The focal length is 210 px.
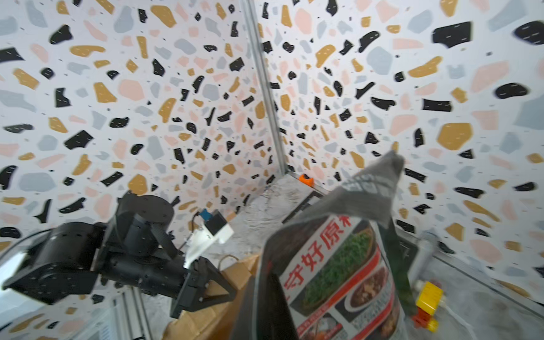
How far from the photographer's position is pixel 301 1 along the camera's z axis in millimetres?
539

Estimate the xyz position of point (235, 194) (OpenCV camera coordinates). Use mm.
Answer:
(-158, 99, 897)

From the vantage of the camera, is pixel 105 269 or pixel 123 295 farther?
pixel 123 295

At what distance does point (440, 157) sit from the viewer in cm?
49.9

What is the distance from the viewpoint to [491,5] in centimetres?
33.2

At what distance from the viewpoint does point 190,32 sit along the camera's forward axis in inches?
23.46

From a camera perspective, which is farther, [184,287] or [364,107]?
[364,107]

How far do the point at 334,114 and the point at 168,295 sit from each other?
59.0 centimetres

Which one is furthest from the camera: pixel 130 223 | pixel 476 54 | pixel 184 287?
pixel 476 54

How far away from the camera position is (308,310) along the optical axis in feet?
0.388

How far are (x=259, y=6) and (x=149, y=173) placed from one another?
59.5cm

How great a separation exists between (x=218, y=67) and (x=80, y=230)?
1.865ft

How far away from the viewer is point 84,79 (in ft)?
1.598

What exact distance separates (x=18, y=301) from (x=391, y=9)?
0.708 meters

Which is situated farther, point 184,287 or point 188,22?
point 188,22

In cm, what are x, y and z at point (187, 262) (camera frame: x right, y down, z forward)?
(-13.0, 13.3, 32.3)

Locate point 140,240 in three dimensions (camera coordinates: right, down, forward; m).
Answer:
(-0.176, 0.087, 0.274)

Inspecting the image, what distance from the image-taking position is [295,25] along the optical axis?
23.22 inches

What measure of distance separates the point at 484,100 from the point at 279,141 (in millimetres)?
641

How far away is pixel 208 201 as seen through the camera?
0.822m

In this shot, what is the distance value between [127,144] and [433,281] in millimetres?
891

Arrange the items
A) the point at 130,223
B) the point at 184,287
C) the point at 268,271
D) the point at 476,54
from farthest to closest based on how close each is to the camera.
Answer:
the point at 476,54
the point at 184,287
the point at 130,223
the point at 268,271

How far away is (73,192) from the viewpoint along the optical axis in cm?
54.2
